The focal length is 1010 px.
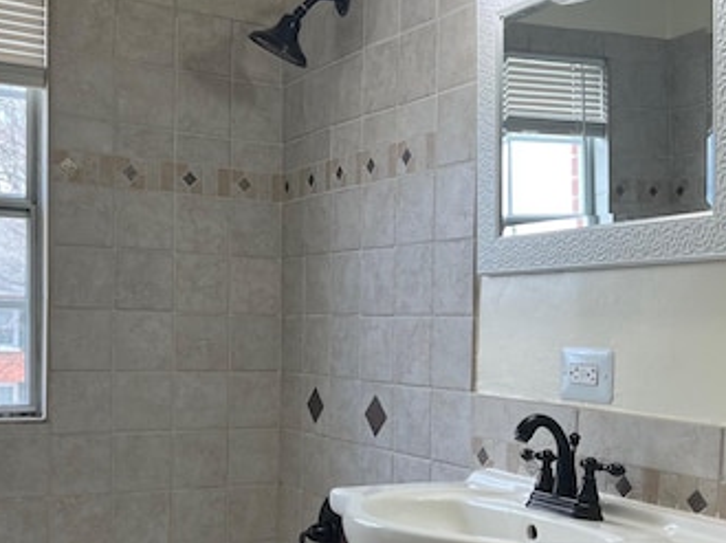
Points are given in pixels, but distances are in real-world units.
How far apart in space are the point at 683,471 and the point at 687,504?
56 millimetres

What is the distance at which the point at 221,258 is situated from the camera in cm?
304

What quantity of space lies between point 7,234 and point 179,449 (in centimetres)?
78

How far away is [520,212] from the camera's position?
2.12m

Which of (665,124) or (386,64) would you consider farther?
(386,64)

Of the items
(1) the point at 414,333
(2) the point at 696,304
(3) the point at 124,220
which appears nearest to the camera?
(2) the point at 696,304

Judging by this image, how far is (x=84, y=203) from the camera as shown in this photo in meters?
2.86

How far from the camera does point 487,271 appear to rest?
2187mm

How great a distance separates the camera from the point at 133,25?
295cm

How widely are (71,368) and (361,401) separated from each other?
0.83 meters

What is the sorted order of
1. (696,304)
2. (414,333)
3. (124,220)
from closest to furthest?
(696,304) → (414,333) → (124,220)

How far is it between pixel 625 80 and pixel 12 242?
176 cm

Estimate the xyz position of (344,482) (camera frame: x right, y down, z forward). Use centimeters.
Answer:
(-5, 58, 276)

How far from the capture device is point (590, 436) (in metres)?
1.89

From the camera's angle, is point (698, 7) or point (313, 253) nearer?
point (698, 7)

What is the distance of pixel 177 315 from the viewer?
297 cm

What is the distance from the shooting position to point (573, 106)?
6.57ft

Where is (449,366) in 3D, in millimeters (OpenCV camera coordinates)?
(201, 220, 2327)

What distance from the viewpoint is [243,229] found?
3082mm

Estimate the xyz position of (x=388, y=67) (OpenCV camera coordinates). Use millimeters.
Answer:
(65, -514, 2630)

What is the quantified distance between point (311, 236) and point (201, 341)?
45 centimetres

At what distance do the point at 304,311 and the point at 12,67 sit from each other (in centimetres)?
104
